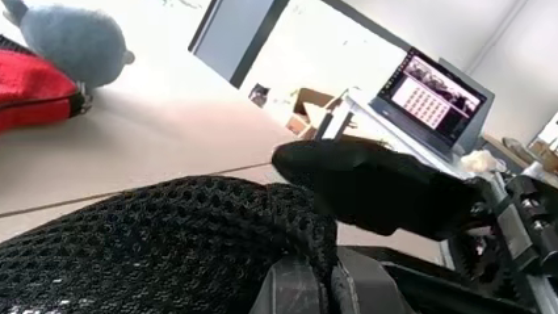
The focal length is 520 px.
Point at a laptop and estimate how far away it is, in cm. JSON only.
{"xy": [424, 97], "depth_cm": 107.6}
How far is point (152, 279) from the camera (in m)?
0.096
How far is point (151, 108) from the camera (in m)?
0.460
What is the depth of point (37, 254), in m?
0.106
